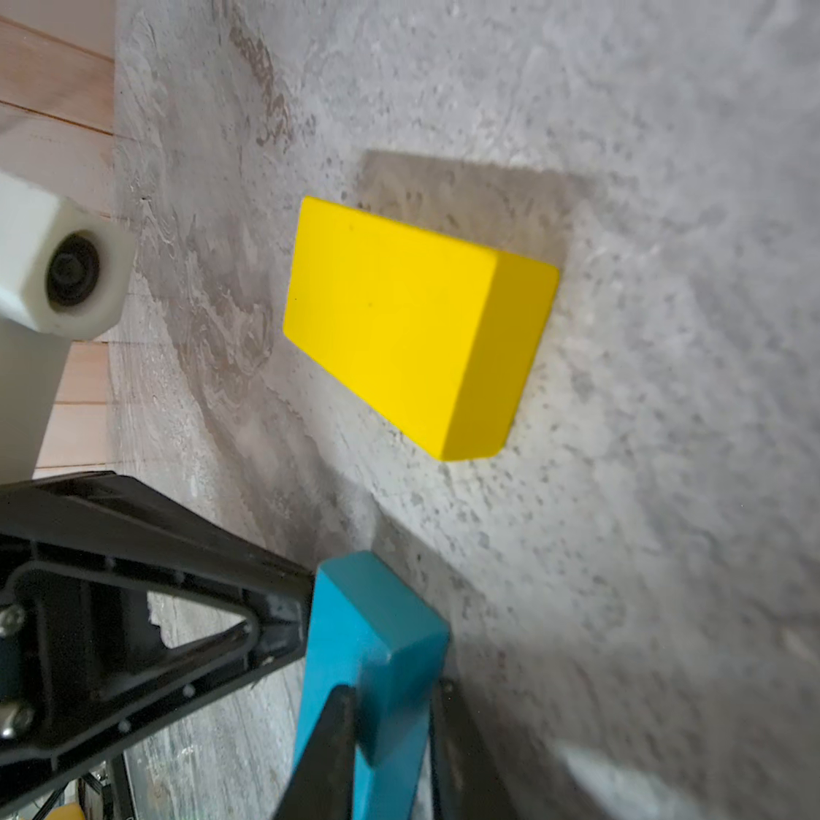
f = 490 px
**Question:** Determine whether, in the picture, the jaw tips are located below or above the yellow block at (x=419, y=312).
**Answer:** Below.

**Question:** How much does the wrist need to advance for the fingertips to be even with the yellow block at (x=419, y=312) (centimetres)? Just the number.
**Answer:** 1.5

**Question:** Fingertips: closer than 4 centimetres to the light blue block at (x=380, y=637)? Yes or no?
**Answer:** Yes.

